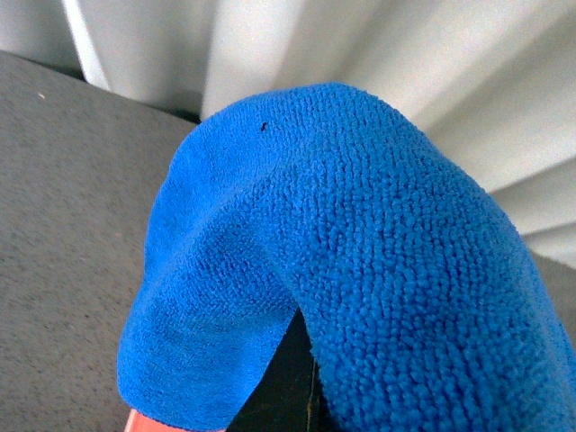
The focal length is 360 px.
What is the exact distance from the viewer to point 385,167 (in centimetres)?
7.6

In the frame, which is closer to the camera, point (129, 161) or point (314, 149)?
point (314, 149)

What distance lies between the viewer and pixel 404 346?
0.201 ft

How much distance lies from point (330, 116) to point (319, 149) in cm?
1.5

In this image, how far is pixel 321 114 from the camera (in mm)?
95

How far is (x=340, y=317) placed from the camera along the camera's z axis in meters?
0.07

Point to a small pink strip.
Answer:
(148,421)

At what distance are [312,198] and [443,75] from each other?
291 millimetres

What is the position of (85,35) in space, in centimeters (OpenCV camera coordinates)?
(-20.2, -18.5, 35.5)

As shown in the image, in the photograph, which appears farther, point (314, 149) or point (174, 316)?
point (174, 316)

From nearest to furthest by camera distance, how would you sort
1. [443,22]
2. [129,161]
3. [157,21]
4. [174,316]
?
[174,316]
[443,22]
[157,21]
[129,161]

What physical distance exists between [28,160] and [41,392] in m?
0.26

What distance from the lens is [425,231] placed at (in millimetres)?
68

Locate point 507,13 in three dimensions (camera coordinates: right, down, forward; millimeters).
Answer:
(151, -143, 245)

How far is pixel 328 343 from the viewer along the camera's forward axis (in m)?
0.07

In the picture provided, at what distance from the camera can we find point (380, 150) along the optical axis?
8.0cm

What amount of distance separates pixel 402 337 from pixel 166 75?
451 millimetres

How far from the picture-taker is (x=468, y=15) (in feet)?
0.86
